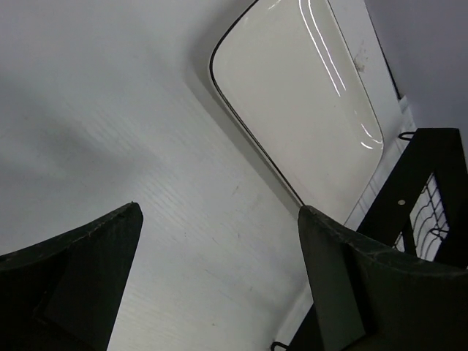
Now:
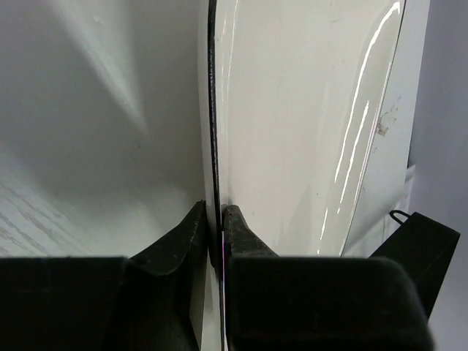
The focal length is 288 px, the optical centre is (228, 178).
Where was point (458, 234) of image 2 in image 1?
[457, 129]
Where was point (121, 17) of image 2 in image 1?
[188, 31]
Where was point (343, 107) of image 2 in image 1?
[323, 57]
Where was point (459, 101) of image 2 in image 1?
[411, 31]
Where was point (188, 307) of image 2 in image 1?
on the gripper
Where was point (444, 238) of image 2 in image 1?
[446, 135]
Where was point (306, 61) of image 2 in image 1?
[287, 33]
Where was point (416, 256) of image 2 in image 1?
[428, 155]
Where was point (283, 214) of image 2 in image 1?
[308, 140]
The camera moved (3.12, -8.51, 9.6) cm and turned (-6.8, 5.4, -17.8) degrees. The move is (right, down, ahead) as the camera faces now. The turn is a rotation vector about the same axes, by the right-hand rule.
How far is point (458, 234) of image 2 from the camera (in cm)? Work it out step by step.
Match in image 1: (457, 129)
Lens distortion: small
With the camera's turn undone = (457, 129) rotated by (6.8, -5.4, 17.8) degrees = (427, 163)
Parallax in y = 163 - 234 = -71 px
Pixels from centre = 163 - 178 = -15 px
Depth = (focal length · move down - pixels from centre · move ahead) / parallax = (288 · (-8.51) - (-15) · 9.6) / (-71) = (-2450.88 - (-144)) / (-71) = -2306.88 / (-71) = 32.5 cm
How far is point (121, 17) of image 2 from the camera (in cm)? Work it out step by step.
Match in image 1: (188, 31)
Lens distortion: small
With the camera's turn undone = (188, 31) rotated by (6.8, -5.4, 17.8) degrees = (213, -27)
Parallax in x = 213 - 121 = 92 px
Pixels from centre = 213 - 228 = -15 px
Depth = (focal length · move right - pixels from centre · move ahead) / parallax = (288 · 3.12 - (-15) · 9.6) / 92 = (898.56 - (-144)) / 92 = 1042.56 / 92 = 11.3 cm
